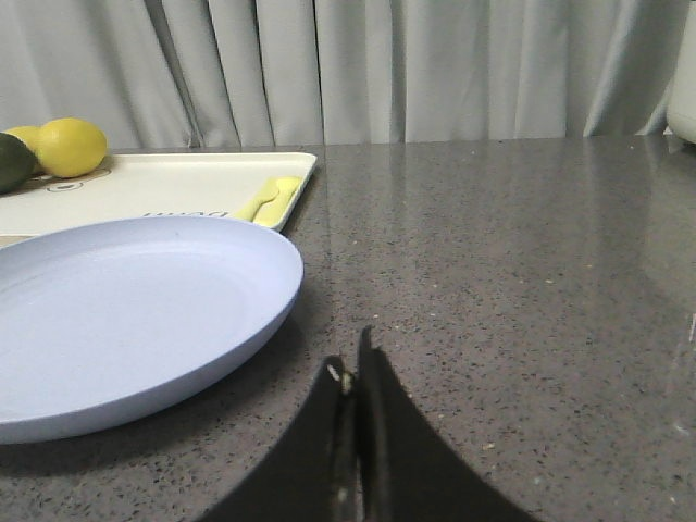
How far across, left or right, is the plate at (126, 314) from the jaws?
Left by 14.0 cm
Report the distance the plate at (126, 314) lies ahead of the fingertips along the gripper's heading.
19.9 cm
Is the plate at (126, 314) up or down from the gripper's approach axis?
Down
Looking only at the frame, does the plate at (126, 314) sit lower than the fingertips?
No
